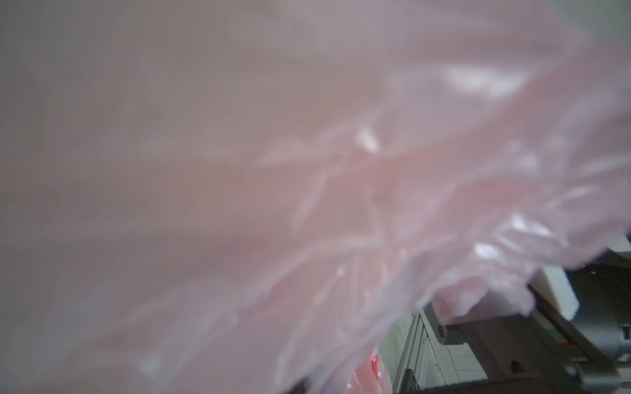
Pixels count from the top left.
Find the depth of pixel (326, 341).
A. 7cm
B. 12cm
C. 22cm
Answer: B
What's the as-the-crow-flies distance from pixel (326, 341) to pixel (294, 339)?
A. 4cm
B. 2cm
C. 3cm
Answer: B
I'd like the distance from the camera to pixel (294, 339).
A. 13cm
B. 18cm
Answer: A
Estimate the distance from the camera to pixel (286, 367).
A. 12cm
B. 19cm
Answer: A
